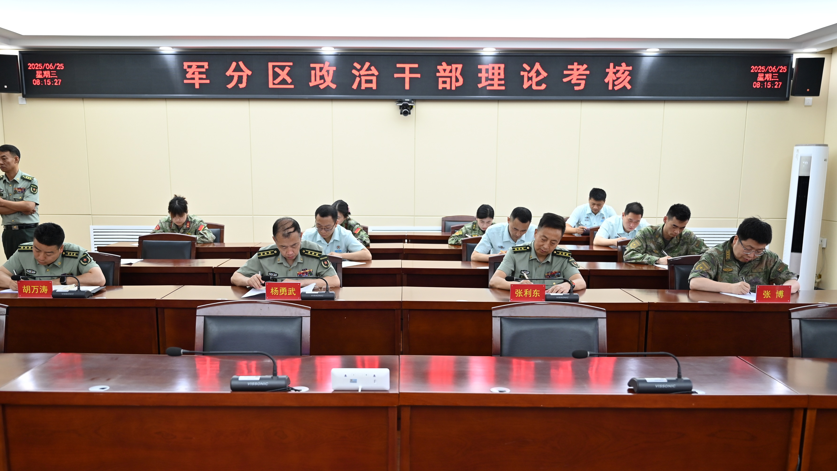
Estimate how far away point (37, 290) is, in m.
4.437
